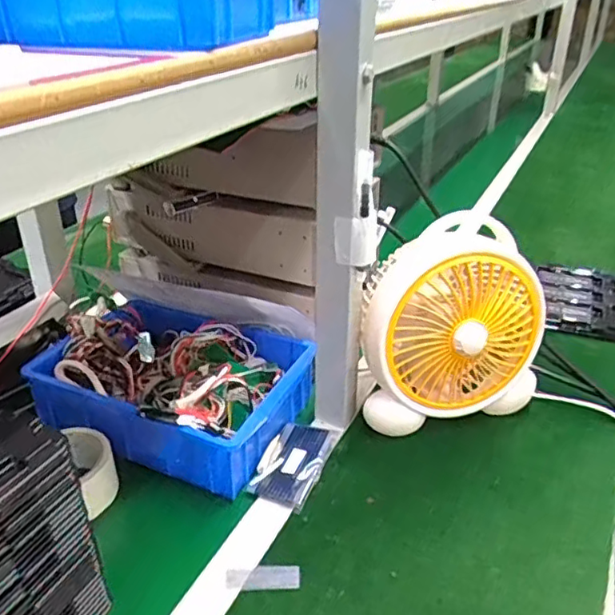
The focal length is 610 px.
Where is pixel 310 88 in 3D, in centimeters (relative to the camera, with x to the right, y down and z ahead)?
(0.3, -20.4, 56.3)

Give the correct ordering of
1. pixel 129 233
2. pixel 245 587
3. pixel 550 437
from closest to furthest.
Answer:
pixel 245 587
pixel 550 437
pixel 129 233

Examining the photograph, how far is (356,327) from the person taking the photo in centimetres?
70.3

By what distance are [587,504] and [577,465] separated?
0.175 ft

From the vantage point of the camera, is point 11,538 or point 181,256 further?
point 181,256

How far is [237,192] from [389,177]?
308 mm

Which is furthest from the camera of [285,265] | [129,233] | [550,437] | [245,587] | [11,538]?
[129,233]

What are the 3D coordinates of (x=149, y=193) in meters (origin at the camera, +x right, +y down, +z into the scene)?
(-0.229, -0.165, 0.881)

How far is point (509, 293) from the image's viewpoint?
68.0 cm

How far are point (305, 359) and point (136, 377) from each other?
0.208 metres

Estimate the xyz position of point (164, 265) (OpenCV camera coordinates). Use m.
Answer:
(-0.221, -0.064, 0.933)

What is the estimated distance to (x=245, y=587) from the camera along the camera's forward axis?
0.545 metres

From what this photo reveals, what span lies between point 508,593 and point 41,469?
16.02 inches

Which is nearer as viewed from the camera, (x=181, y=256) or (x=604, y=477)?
(x=604, y=477)

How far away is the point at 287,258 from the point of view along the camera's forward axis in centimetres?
80.2

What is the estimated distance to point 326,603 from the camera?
52.8 cm

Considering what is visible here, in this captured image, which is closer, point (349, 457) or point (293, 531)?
point (293, 531)

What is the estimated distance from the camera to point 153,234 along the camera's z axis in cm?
90.0

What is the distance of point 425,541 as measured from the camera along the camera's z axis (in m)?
0.585

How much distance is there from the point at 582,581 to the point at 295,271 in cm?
47.3

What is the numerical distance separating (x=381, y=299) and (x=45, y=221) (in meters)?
0.487

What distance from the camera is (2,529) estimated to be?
35.8 centimetres

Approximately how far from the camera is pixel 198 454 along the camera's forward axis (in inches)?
24.89
